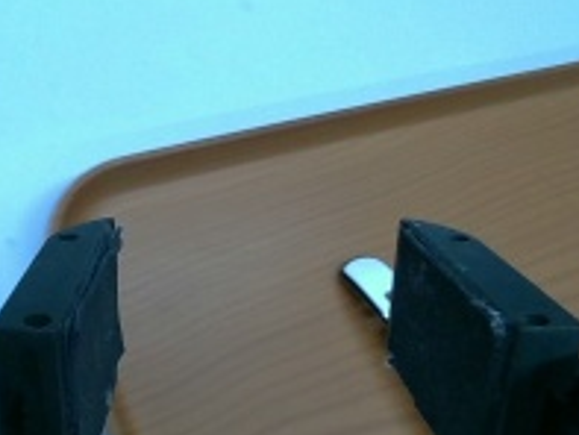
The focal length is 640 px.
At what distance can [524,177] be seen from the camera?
0.927ft

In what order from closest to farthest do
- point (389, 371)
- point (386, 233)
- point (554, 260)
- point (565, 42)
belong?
point (389, 371)
point (386, 233)
point (554, 260)
point (565, 42)

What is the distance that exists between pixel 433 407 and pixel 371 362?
11.7cm

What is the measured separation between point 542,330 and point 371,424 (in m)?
0.133

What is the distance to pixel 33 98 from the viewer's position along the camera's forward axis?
0.707 ft

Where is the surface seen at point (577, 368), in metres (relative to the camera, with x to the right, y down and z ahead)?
(0.034, 0.018, 0.080)

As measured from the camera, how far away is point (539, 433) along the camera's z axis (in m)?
0.082

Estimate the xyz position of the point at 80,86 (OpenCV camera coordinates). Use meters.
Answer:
(-0.075, -0.047, 0.225)

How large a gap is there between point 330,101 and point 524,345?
0.199 metres

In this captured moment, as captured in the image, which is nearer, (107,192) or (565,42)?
(107,192)

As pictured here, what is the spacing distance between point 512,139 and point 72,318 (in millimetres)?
252

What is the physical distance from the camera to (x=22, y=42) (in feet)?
0.738

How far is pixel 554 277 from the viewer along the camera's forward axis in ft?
0.855

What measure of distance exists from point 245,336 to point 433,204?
0.324 feet

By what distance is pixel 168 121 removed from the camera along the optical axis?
0.232 meters

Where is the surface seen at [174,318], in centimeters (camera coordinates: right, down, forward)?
(-3.6, 3.1, 19.3)

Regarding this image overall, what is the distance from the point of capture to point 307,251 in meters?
0.223

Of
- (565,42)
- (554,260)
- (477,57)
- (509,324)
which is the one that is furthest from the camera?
(565,42)

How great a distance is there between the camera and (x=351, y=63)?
0.283 m

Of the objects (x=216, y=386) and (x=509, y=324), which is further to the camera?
(x=216, y=386)

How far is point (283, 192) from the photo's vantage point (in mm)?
232

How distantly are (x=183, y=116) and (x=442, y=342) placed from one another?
16.5 centimetres

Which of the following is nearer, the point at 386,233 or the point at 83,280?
the point at 83,280
